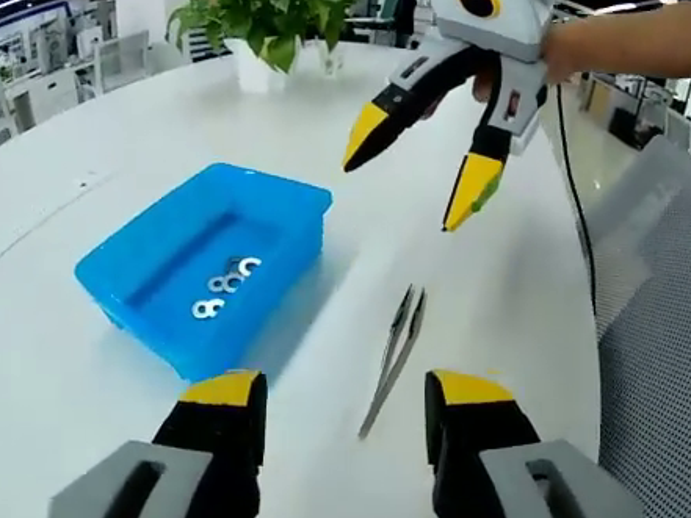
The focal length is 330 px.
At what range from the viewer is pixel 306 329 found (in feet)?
0.722

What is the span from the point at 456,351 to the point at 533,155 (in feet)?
1.442

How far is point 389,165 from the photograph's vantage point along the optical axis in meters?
0.408

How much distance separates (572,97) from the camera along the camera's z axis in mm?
4229

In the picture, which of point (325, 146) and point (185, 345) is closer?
point (185, 345)

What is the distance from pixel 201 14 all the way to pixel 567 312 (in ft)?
2.393

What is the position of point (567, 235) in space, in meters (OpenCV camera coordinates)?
(0.256, -0.020, 0.318)

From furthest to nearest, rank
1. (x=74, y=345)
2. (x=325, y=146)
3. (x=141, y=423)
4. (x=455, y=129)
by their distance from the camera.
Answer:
(x=455, y=129) > (x=325, y=146) > (x=74, y=345) > (x=141, y=423)

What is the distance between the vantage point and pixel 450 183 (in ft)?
1.257

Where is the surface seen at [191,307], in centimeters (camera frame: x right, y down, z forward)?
(-11.1, 3.7, 22.1)

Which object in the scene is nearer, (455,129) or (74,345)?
(74,345)

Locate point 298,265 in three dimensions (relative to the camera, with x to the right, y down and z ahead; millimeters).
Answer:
(-34, 5, 240)

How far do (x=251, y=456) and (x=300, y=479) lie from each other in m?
0.090

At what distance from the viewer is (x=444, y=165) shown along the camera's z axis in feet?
1.380

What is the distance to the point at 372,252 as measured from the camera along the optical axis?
11.13 inches

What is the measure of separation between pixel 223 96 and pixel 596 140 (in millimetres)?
4892

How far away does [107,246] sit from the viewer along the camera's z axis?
18.9cm

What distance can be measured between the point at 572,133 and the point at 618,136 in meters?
1.111

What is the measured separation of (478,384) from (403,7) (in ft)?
6.914

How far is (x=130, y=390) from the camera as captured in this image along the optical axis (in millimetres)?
167

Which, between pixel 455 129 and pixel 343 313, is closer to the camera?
pixel 343 313

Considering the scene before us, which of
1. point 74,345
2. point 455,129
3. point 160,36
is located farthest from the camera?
point 160,36

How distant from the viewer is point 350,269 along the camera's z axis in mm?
265
